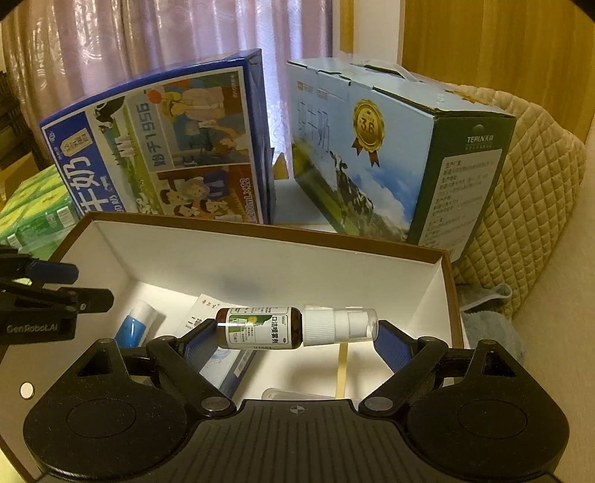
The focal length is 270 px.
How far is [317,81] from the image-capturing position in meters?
0.261

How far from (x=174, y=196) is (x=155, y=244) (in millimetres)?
78

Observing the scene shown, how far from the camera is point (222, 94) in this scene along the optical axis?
0.688 feet

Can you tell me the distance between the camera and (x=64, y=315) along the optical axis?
4.54 inches

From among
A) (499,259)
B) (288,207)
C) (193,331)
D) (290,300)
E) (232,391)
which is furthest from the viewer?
(499,259)

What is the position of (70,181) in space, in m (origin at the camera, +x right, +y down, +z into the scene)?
(-0.299, -0.100, 0.268)

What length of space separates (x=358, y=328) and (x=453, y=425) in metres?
0.084

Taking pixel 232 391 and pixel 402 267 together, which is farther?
pixel 232 391

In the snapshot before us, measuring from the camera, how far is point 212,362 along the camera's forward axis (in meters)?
0.207

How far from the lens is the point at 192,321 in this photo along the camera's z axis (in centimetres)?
23.3

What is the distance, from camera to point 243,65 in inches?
7.49

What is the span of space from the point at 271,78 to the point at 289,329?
1.135 m

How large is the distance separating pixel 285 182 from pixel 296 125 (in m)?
0.111

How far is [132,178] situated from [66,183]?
12.2 cm

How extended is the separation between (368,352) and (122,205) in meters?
0.337

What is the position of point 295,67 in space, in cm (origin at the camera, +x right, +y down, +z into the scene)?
(-0.2, -24.1, 29.5)

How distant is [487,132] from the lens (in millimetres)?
169

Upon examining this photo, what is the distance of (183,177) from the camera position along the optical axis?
0.278m

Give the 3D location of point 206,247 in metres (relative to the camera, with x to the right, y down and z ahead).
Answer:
(-0.076, -0.008, 0.229)

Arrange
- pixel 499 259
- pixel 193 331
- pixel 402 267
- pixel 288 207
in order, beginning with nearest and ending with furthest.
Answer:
pixel 193 331
pixel 402 267
pixel 288 207
pixel 499 259

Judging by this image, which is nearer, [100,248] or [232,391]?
[232,391]

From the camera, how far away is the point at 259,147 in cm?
25.7

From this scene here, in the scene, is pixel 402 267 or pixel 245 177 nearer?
pixel 402 267
